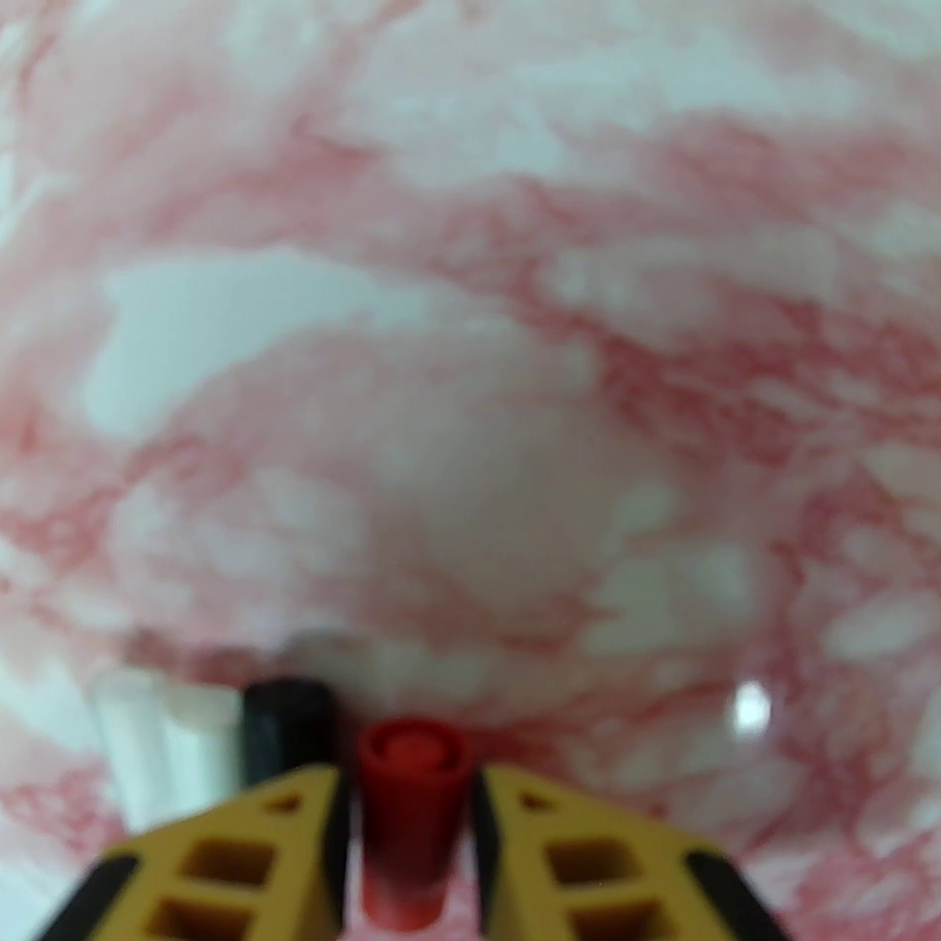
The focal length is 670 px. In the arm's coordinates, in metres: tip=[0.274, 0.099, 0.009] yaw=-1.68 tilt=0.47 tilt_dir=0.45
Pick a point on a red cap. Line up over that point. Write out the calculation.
Red cap: at (407, 822)
Going straight down, the gripper lands at: (428, 805)
Gap right in the picture: about -0.003 m
Gap up in the picture: about -0.001 m
Picture right, in the arm's axes = (cos(yaw), sin(yaw)) = (cos(-1.68), sin(-1.68)) = (-0.109, -0.994)
Picture up, in the arm's axes = (-sin(yaw), cos(yaw)) = (0.994, -0.109)
Move = gap right * picture right + gap up * picture up = -0.003 * (-0.109, -0.994) + (-0.001) * (0.994, -0.109) = (-0.001, 0.003) m
New position = tip + move = (0.274, 0.099) + (-0.001, 0.003) = (0.273, 0.102) m
Distance to move = sqrt((-0.001)^2 + 0.003^2) = 0.003 m
Lined up already (within 0.02 m)? 0.003 < 0.02, so yes
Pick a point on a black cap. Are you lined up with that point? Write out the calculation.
Black cap: at (288, 723)
Going straight down, the gripper lands at: (428, 805)
Gap right in the picture: about -0.022 m
Gap up in the picture: about 0.013 m
Picture right, in the arm's axes = (cos(yaw), sin(yaw)) = (cos(-1.68), sin(-1.68)) = (-0.109, -0.994)
Picture up, in the arm's axes = (-sin(yaw), cos(yaw)) = (0.994, -0.109)
Move = gap right * picture right + gap up * picture up = -0.022 * (-0.109, -0.994) + 0.013 * (0.994, -0.109) = (0.015, 0.020) m
New position = tip + move = (0.274, 0.099) + (0.015, 0.020) = (0.289, 0.119) m
Distance to move = sqrt(0.015^2 + 0.020^2) = 0.025 m
Lined up (within 0.02 m)? 0.025 >= 0.02, so no
